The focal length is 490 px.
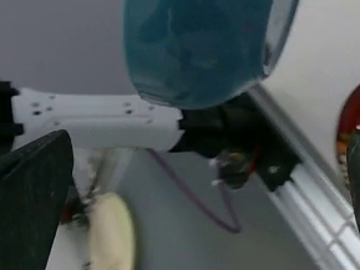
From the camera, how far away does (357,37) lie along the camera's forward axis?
22.11 inches

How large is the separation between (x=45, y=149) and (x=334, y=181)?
514 mm

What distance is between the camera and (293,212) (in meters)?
0.65

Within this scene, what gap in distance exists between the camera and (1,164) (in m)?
0.12

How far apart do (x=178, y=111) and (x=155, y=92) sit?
0.44m

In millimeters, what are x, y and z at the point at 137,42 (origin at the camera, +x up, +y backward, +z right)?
(29, -154, -13)

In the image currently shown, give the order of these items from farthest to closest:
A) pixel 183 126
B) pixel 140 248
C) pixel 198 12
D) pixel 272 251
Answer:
pixel 140 248 → pixel 272 251 → pixel 183 126 → pixel 198 12

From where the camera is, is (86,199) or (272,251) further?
(86,199)

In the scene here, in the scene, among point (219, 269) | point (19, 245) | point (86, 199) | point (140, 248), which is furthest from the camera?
point (86, 199)

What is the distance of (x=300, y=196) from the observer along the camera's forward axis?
638 mm

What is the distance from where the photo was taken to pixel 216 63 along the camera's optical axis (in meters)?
0.16

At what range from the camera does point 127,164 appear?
1064mm

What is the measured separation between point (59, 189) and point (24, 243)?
2.4cm

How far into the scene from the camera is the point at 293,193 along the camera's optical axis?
64.9 cm

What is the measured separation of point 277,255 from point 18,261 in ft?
1.95

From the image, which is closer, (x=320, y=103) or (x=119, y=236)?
(x=320, y=103)

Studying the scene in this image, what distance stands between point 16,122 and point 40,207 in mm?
417

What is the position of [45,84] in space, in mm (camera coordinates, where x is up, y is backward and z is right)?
(93, -900, -241)

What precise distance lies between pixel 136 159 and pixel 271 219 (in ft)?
1.35

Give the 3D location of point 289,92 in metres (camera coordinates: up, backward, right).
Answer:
(0.058, -0.660, 0.150)

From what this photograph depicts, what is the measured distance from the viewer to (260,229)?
2.304 feet

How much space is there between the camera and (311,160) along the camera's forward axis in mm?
620

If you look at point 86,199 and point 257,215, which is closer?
point 257,215
